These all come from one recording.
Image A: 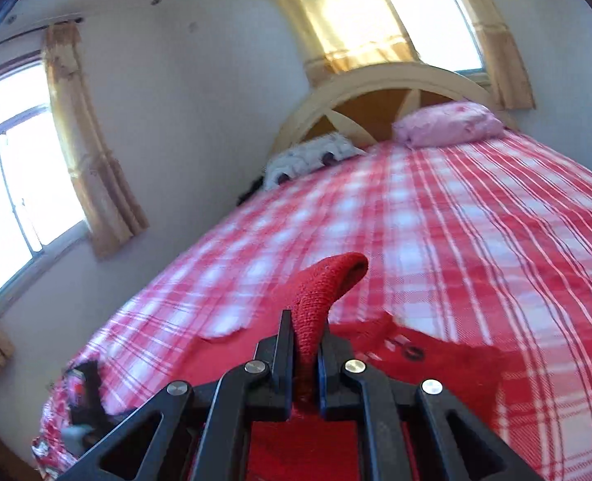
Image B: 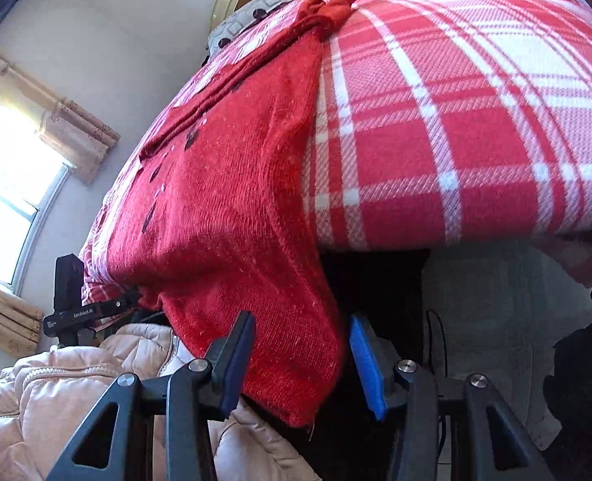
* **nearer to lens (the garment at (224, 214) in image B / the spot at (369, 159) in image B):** spot at (369, 159) in image B
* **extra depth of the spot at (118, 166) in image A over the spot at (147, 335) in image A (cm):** 77.2
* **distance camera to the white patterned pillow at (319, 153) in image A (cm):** 130.0
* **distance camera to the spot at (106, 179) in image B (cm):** 128.2
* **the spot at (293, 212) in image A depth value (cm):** 85.7
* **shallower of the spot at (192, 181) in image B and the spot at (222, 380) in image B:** spot at (222, 380) in image B
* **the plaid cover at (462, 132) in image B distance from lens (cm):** 8.2
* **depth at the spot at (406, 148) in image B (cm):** 9.5
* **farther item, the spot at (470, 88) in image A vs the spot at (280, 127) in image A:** spot at (280, 127) in image A
